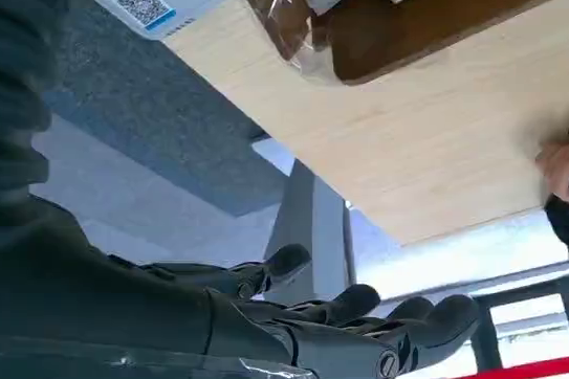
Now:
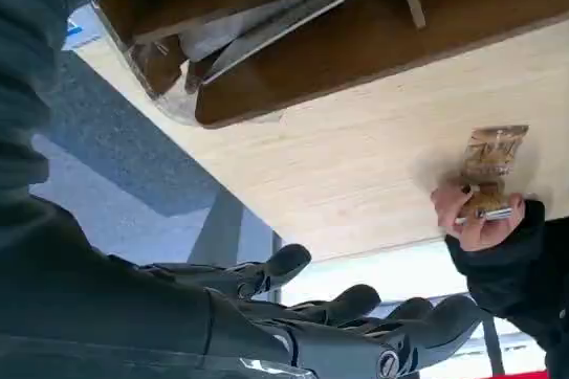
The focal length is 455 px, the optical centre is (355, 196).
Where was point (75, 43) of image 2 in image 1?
[171, 28]
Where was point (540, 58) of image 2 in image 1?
out of view
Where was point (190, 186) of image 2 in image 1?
[257, 186]
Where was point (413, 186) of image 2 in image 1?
[512, 153]
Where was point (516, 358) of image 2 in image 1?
out of view
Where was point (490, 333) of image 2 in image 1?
out of view
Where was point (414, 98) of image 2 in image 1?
[522, 49]
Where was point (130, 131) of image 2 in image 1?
[196, 137]
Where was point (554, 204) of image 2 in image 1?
out of view
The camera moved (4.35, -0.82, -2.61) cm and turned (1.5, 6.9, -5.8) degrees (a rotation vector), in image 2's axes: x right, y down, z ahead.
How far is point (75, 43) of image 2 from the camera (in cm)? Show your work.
In image 1: (171, 28)
Lens distortion: small
With the camera's turn undone = (171, 28) rotated by (-1.5, -6.9, 5.8) degrees = (125, 11)
Disparity in x = 125 - 75 = 50 px
Pixels from centre = 125 - 355 = -230 px
Depth = (focal length * move right - pixels from centre * move ahead) / disparity = (455 * 4.35 - (-230) * (-2.61)) / 50 = (1979.25 - 600.3) / 50 = 1378.95 / 50 = 27.6 cm
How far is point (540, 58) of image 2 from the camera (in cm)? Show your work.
In image 1: out of view, so can't triangulate
Depth: about 34.9 cm
